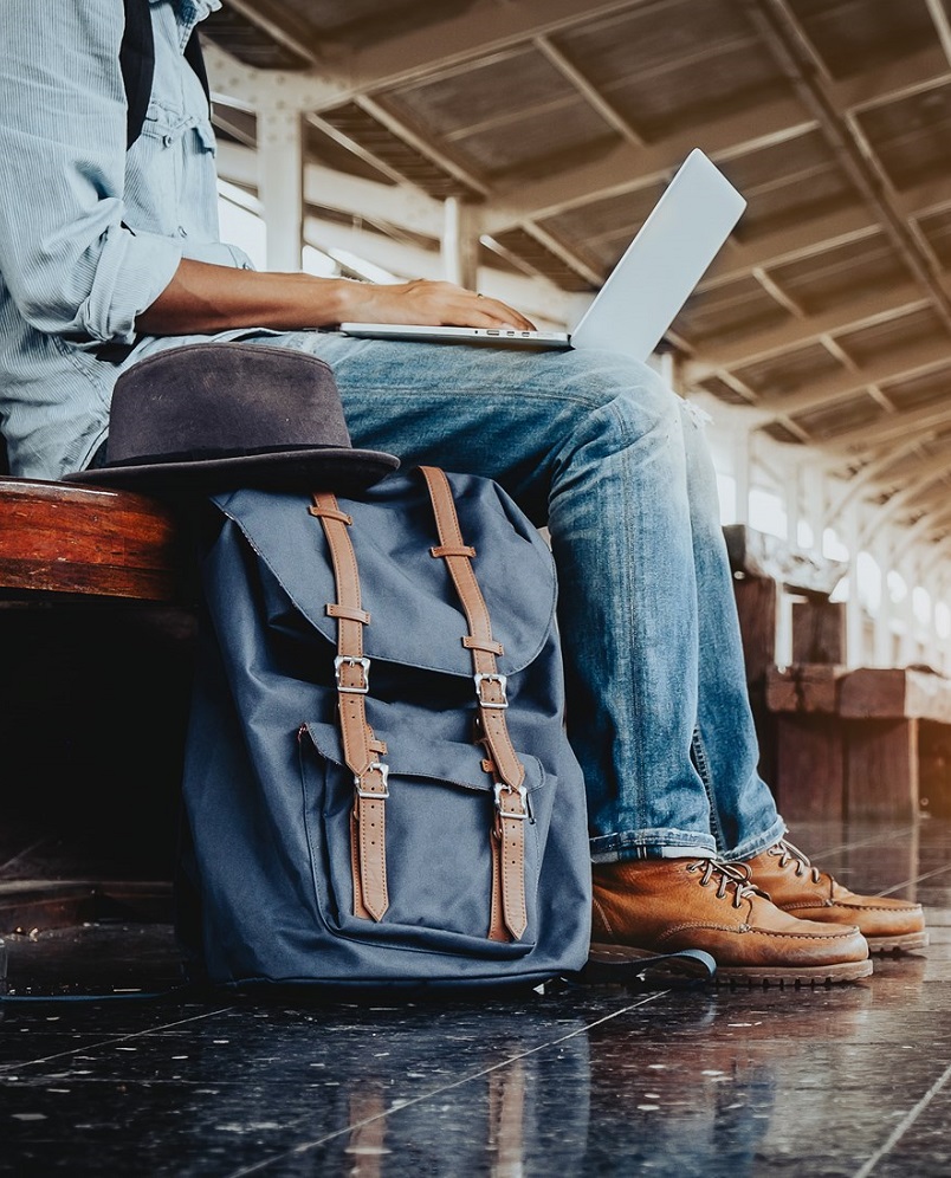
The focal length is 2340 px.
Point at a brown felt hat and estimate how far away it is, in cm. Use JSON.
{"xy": [232, 426], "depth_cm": 207.2}
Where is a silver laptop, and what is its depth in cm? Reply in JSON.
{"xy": [632, 277], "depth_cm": 224.9}
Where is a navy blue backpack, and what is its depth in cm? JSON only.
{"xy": [382, 744], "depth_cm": 194.9}
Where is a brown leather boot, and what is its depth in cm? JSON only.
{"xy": [717, 923], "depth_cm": 210.6}
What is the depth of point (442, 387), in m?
2.228
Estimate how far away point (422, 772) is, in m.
1.957
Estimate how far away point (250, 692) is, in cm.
195.0
